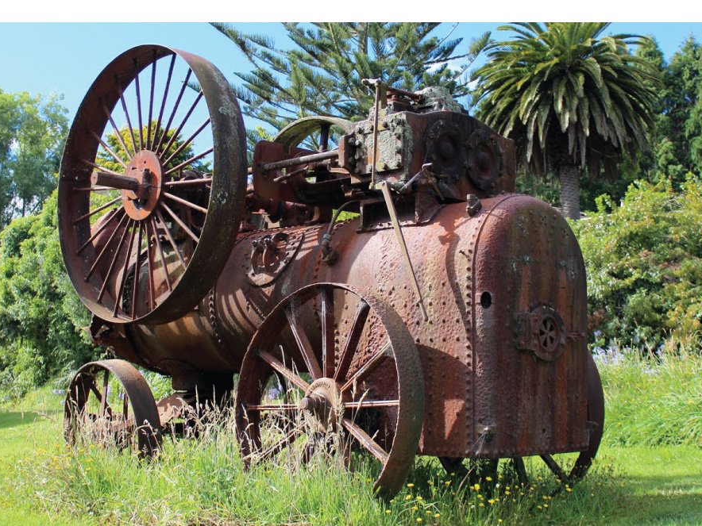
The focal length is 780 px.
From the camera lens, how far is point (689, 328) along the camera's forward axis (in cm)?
1302

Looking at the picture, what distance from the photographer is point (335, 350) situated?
5.54 m

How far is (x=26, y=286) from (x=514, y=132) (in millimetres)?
13427

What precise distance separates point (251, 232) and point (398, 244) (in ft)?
7.30

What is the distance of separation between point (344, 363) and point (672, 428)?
5.01m

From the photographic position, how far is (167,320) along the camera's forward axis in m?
6.53

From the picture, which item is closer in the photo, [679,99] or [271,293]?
[271,293]

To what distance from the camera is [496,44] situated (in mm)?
20910

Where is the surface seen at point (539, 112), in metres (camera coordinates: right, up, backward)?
(5.02, 4.02, -20.59)

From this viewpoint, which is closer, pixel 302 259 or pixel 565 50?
pixel 302 259

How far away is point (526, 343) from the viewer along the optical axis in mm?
4910

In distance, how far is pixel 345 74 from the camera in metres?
20.5

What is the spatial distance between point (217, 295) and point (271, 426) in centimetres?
170

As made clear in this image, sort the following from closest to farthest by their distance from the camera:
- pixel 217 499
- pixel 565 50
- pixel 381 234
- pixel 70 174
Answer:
pixel 217 499, pixel 381 234, pixel 70 174, pixel 565 50

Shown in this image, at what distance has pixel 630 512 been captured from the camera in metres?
5.46

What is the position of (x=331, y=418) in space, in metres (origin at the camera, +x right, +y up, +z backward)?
(-0.13, -1.01, -5.04)

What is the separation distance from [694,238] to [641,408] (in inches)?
256

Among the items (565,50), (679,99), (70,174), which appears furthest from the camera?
(679,99)

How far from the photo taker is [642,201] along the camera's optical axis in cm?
1530

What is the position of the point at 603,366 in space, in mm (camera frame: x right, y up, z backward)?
(3557, -1468, -10898)

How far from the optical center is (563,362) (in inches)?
207

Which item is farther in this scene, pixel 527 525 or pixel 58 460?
pixel 58 460

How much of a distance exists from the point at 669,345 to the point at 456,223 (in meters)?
8.05
